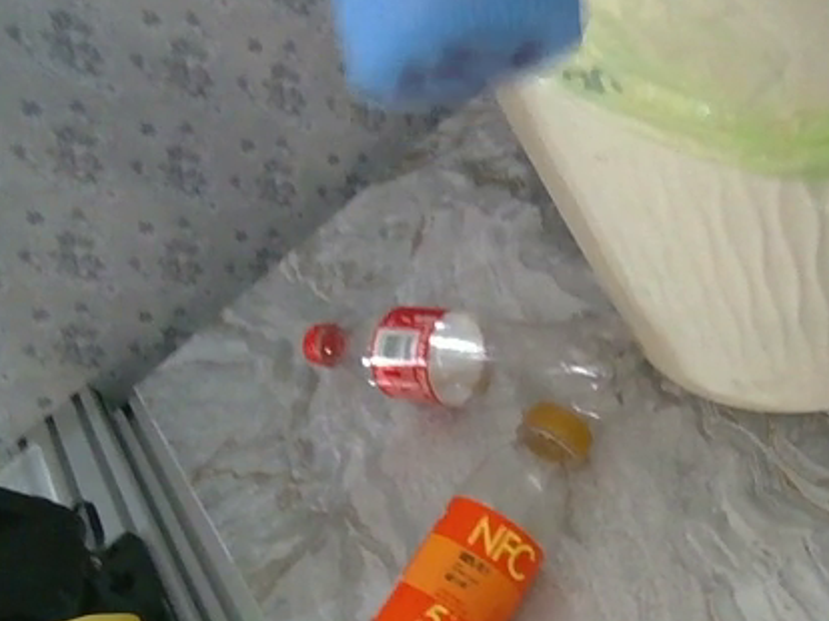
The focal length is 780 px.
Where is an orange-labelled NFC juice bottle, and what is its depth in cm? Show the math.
Position in the image: (465, 581)
Edges: (444, 514), (538, 572)
Span in pixels = √((538 - 444)² + (572 - 514)²) = 110 px
Actual span ≈ 5.5 cm
Distance from the camera = focal length · actual span / span in pixels = 780 · 5.5 / 110 = 39.0 cm
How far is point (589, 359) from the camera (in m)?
0.49
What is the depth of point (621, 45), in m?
0.24
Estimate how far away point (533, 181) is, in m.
0.63
